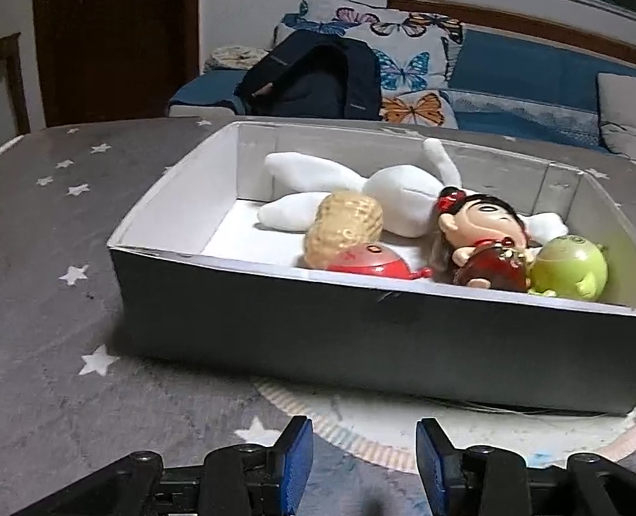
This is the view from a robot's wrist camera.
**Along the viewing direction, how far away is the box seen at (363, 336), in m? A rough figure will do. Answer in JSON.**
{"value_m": 0.21}

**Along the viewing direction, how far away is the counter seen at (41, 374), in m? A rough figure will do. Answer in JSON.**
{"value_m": 0.23}

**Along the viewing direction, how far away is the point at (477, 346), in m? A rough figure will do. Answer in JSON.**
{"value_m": 0.20}

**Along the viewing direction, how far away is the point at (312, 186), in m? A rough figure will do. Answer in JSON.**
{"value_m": 0.35}

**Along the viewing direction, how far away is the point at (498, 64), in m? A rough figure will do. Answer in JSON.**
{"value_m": 1.71}

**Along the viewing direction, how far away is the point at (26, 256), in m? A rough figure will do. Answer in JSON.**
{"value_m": 0.33}

